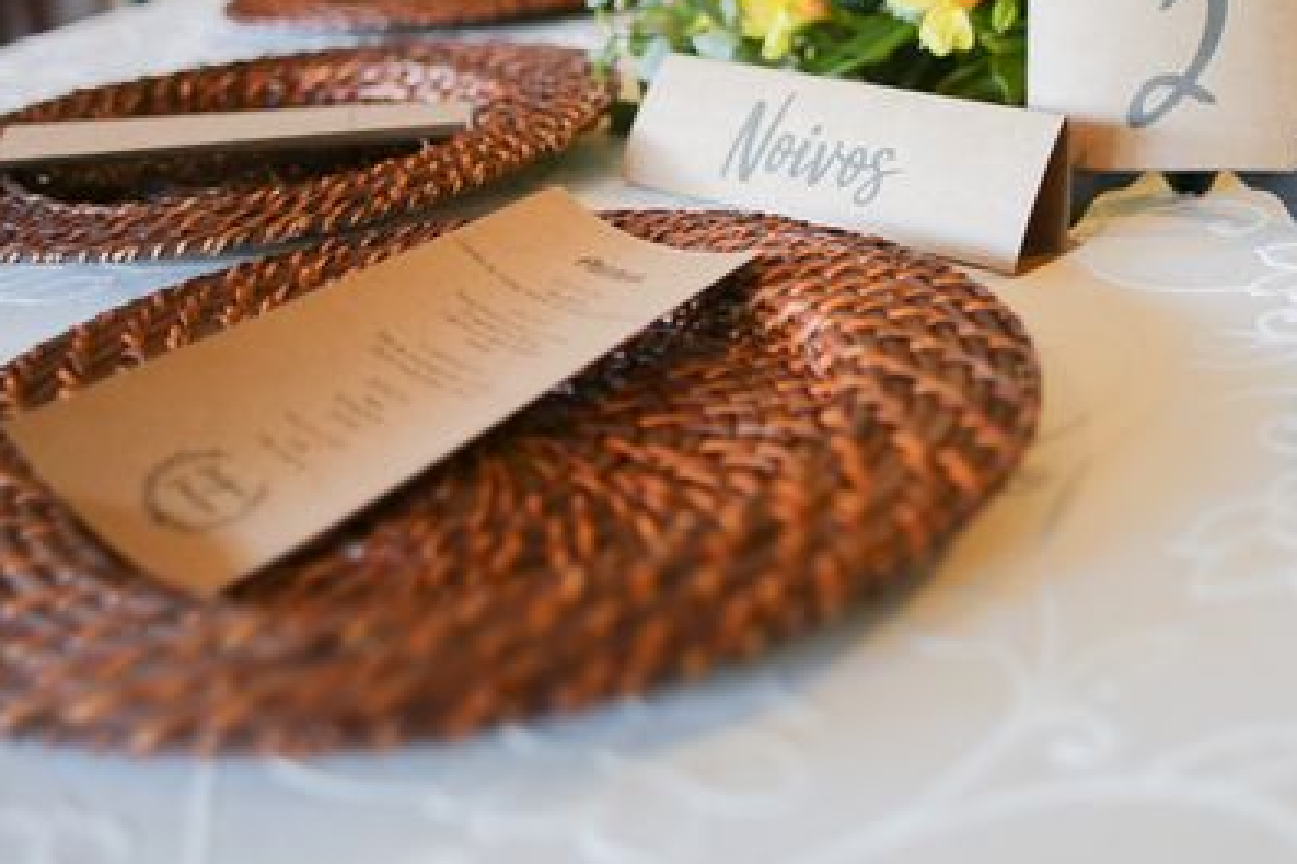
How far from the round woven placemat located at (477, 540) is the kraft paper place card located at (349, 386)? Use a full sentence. The straight-line distance between the kraft paper place card located at (349, 386) and the round woven placemat located at (477, 540) is 7.0 cm.
